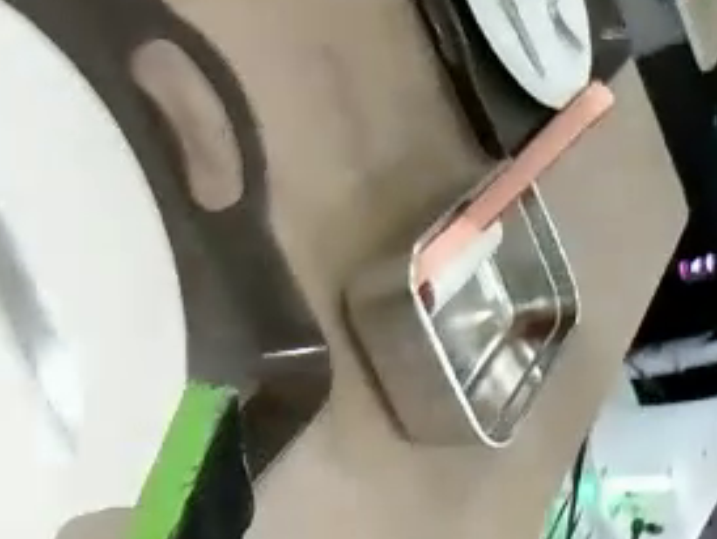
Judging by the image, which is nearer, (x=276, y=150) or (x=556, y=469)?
(x=276, y=150)

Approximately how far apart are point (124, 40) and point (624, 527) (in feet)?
2.610

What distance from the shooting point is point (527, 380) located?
57.2cm

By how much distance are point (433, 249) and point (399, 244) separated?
8.0 cm

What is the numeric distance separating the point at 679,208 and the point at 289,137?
25.67 inches

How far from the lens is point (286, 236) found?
49.6 centimetres

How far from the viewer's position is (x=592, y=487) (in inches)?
39.22

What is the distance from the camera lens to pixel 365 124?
57.4cm

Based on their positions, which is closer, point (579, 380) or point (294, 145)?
point (294, 145)

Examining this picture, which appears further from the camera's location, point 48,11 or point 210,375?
point 210,375

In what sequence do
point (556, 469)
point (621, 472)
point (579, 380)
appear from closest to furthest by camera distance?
point (556, 469) → point (579, 380) → point (621, 472)

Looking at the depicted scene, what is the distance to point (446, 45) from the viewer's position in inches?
26.12

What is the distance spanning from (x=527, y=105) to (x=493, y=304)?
0.190m

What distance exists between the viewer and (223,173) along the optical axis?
0.468 m

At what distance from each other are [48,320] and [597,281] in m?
0.553

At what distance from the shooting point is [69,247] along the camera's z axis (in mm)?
363

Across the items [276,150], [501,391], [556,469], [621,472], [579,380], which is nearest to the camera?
[276,150]

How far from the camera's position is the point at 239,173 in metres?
0.474

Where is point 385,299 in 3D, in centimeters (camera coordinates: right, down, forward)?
(1.4, 1.6, 49.2)

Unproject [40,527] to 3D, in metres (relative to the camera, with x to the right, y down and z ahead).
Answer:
(-0.121, 0.099, 0.341)

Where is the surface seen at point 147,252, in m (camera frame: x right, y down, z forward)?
(-0.087, -0.006, 0.387)

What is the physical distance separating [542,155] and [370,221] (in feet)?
0.380

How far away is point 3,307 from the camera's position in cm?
35.1
